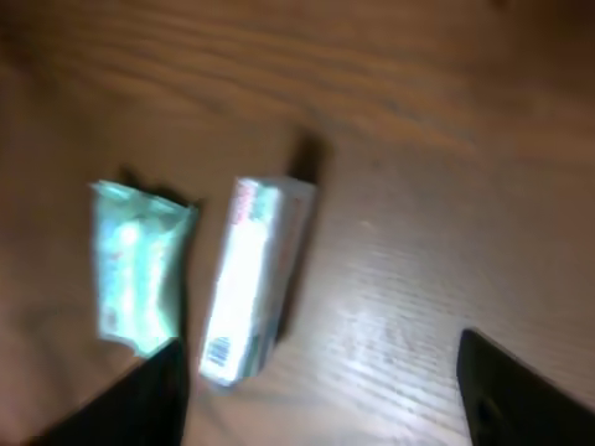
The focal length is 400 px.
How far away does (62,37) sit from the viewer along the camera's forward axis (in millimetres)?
309

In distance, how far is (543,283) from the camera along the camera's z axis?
0.667 ft

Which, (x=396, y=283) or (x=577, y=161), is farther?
(x=396, y=283)

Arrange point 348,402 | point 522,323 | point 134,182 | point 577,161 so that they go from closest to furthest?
1. point 577,161
2. point 522,323
3. point 348,402
4. point 134,182

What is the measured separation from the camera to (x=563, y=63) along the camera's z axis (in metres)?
0.185

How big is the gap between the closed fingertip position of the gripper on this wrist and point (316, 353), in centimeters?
17.7

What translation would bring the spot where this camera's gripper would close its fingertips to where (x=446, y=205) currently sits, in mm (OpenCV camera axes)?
(78, -44, 122)

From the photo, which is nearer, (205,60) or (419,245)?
(419,245)

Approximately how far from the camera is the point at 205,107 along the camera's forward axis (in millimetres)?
268

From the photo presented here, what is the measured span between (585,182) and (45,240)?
0.395 m

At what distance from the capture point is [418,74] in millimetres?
212

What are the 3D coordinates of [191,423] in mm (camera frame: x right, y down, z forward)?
(-83, 157, 319)

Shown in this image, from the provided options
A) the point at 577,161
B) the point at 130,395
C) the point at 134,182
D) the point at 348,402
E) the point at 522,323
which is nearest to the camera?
the point at 130,395

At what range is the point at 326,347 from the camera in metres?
0.260

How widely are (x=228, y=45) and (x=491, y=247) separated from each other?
198 mm

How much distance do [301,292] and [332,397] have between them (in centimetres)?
7.2

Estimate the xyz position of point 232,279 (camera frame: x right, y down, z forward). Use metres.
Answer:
(-0.036, 0.031, 0.224)

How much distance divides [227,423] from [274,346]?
0.270 feet

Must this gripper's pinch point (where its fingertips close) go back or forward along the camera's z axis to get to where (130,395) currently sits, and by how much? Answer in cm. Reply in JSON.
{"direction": "back", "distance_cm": 2.6}

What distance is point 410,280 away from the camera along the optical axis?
23.1 cm

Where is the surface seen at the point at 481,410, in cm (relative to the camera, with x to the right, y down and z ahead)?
(3.8, 3.8, 8.0)

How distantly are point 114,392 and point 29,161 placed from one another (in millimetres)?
348

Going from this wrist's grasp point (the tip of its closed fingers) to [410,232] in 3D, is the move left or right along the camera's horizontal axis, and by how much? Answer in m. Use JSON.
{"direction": "right", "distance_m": 0.061}

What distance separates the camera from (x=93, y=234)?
328 millimetres

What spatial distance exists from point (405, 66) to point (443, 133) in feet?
0.136

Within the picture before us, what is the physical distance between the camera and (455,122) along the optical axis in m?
0.209

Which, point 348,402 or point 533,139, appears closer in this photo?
point 533,139
